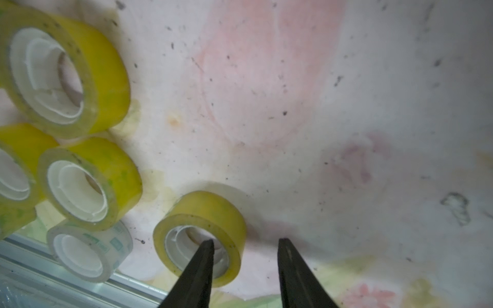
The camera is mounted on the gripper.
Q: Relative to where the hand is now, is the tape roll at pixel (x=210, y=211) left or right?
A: left
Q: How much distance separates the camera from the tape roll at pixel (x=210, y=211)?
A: 3.4 inches
